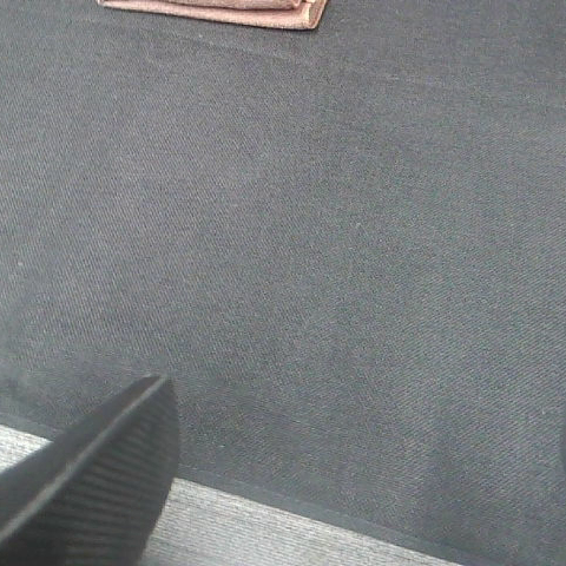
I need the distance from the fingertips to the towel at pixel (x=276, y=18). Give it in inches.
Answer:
The gap is 14.7 inches.
